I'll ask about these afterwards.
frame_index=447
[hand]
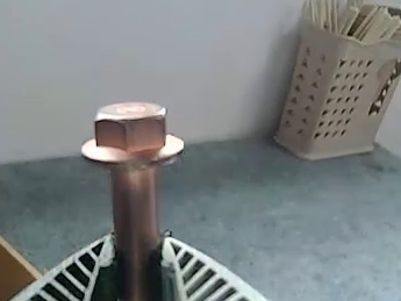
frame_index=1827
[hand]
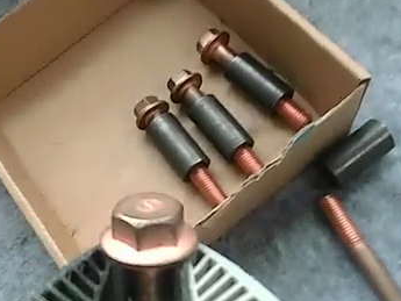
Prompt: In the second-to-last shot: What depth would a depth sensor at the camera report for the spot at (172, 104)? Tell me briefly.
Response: Somewhere near 61.9 cm.

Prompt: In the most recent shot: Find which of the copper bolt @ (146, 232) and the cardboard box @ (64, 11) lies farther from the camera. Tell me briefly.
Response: Looks like the cardboard box.

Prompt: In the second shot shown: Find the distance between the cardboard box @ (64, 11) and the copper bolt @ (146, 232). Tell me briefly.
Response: I get 21.8 cm.

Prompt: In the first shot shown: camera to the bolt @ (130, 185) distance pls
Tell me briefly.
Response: 11.3 cm, roughly.

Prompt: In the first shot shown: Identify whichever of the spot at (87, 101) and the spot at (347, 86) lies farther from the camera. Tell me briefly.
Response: The spot at (347, 86).

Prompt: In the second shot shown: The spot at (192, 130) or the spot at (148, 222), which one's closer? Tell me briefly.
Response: That's the spot at (148, 222).

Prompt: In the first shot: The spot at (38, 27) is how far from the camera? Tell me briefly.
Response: Roughly 48.2 cm.

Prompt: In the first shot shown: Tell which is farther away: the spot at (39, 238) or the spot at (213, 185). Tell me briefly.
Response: The spot at (213, 185), it's more distant.

